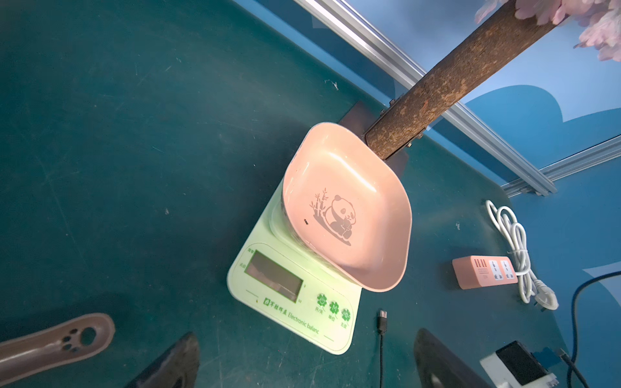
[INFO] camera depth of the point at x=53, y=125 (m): 0.166
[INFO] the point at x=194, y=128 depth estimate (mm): 221
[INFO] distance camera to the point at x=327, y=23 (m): 0.318
